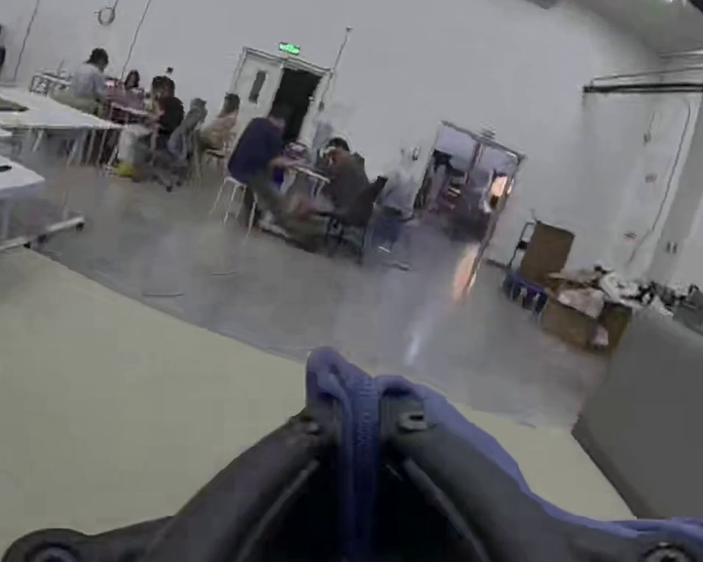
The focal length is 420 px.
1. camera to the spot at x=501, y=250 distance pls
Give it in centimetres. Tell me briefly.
728 centimeters from the camera.
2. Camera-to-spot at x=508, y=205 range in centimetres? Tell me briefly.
The depth is 700 centimeters.
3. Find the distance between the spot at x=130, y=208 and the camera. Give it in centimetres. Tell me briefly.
The spot at x=130, y=208 sits about 324 centimeters away.
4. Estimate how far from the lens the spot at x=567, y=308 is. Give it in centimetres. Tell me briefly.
Roughly 427 centimeters from the viewpoint.
